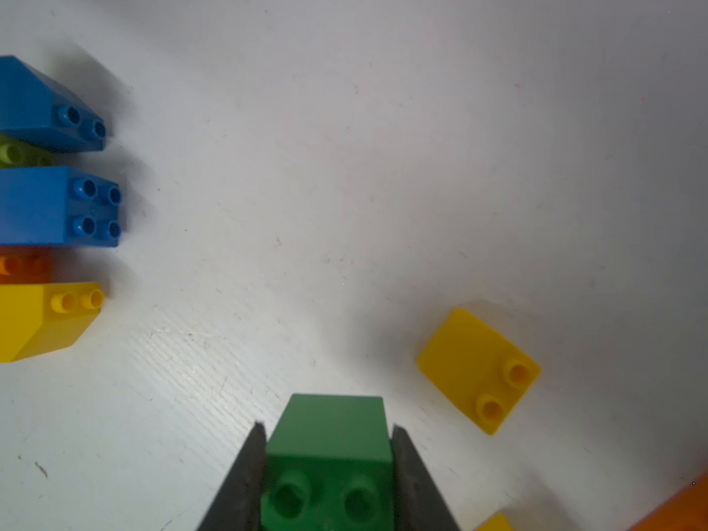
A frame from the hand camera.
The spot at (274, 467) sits 7.8 cm from the camera.
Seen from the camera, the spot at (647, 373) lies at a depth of 16.6 cm.
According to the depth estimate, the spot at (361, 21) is 16.6 cm from the camera.
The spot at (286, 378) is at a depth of 16.6 cm.
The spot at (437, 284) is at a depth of 16.6 cm.
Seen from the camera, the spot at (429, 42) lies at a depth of 16.7 cm.
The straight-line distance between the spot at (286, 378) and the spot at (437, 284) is 8.4 cm.
